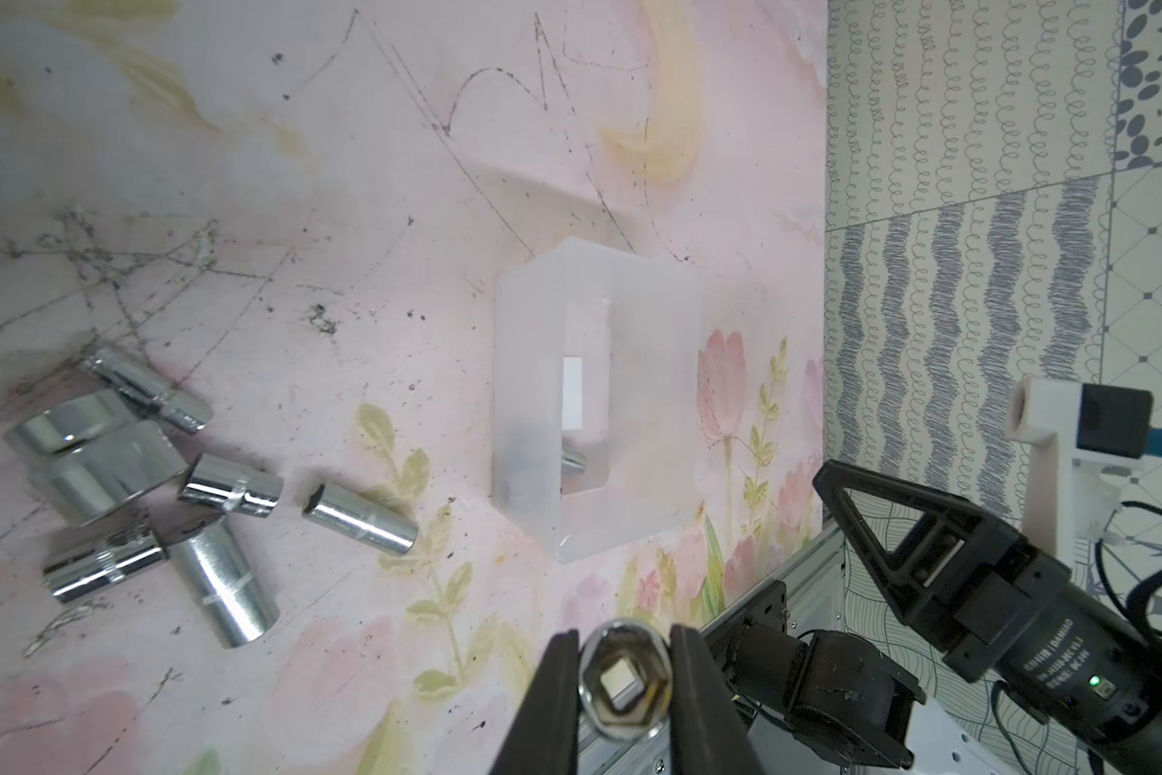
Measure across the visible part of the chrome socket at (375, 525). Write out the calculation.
True size: about 4.8 cm
Edge pixels: (311, 497), (414, 542)
Size in pixels = sqrt((414 - 311)^2 + (542 - 497)^2) = 112 px
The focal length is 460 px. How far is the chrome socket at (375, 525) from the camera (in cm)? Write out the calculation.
Distance = focal length * true size / size in pixels = 460 * 4.8 / 112 = 19.7 cm
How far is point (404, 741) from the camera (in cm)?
23.9
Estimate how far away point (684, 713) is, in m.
0.068
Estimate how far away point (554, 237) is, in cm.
29.2
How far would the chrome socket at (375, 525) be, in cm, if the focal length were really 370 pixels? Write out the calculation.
Distance = focal length * true size / size in pixels = 370 * 4.8 / 112 = 15.9 cm
